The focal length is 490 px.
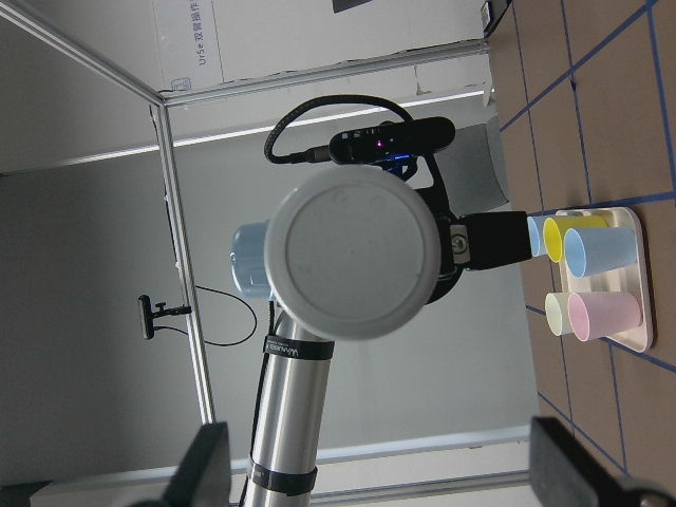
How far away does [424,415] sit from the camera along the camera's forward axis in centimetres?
263.8

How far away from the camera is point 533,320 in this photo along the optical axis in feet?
4.185

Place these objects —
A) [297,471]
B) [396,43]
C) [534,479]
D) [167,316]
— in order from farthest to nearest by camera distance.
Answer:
[396,43] → [167,316] → [297,471] → [534,479]

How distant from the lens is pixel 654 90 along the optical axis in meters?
0.625

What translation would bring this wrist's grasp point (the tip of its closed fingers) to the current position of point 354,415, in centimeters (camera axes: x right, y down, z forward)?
(6.5, 82.4, 251.2)

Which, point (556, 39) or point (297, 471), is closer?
point (297, 471)

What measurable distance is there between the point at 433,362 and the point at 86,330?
1.951 m

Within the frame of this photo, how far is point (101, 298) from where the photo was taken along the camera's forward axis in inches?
108.93

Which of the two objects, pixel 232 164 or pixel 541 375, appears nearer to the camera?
pixel 541 375

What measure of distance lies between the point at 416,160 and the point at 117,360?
2.822 meters

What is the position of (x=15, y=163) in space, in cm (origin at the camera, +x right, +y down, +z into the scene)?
(-185.0, -51.5, 278.4)

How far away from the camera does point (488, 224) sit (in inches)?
11.44

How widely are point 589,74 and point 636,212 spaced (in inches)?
9.53

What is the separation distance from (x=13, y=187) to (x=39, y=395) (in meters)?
1.207

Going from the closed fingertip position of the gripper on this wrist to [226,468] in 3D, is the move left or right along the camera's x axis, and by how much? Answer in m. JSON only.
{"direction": "left", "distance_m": 0.045}

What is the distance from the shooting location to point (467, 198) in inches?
82.74

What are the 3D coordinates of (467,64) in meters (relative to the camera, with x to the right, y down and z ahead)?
(0.654, -0.971, 2.527)

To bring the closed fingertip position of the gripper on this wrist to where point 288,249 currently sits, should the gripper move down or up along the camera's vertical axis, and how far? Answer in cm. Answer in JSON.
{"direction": "up", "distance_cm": 5.9}

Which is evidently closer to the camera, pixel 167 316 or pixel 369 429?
pixel 167 316

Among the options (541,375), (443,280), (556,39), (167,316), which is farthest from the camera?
(167,316)

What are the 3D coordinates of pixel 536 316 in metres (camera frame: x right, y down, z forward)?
(0.499, 0.160, 1.251)

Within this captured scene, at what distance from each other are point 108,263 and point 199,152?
2.652 ft

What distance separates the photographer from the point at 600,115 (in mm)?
776

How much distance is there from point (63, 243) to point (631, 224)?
286.2 cm

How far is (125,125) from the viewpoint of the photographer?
271.8 cm

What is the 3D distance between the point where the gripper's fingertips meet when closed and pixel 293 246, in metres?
0.107

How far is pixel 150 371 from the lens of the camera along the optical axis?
2758 millimetres
